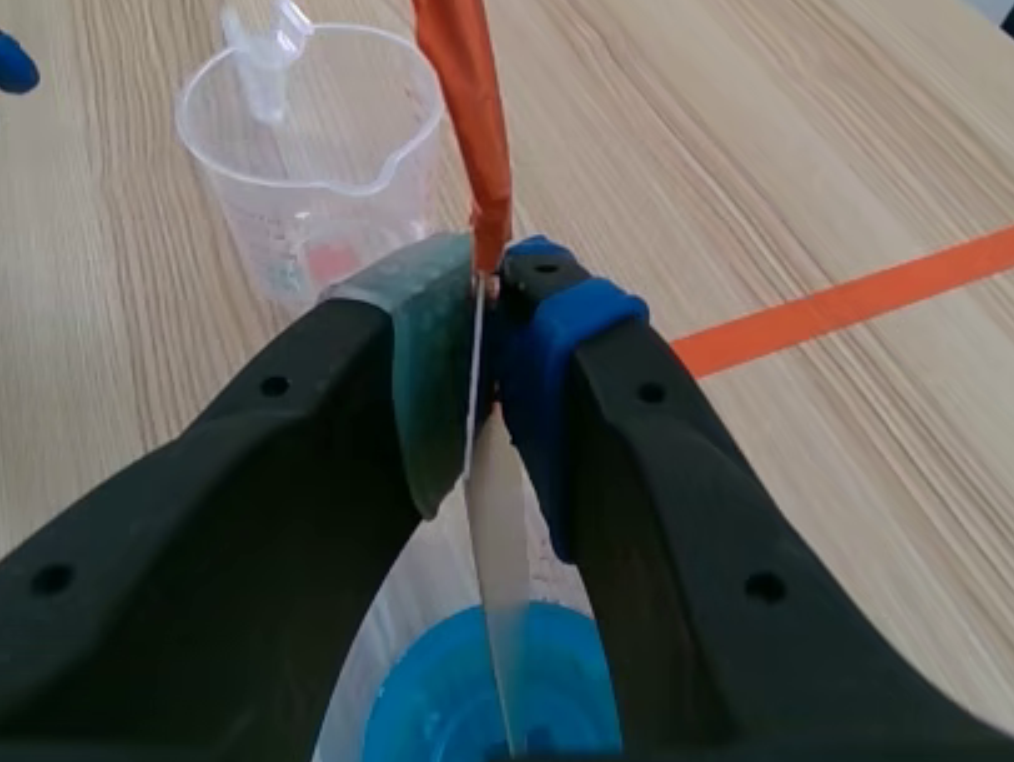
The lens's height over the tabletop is 31 centimetres.
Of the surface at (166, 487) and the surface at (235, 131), the surface at (166, 487) is higher.
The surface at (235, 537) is 24 centimetres above the tabletop.
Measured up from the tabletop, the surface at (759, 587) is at 24 centimetres.
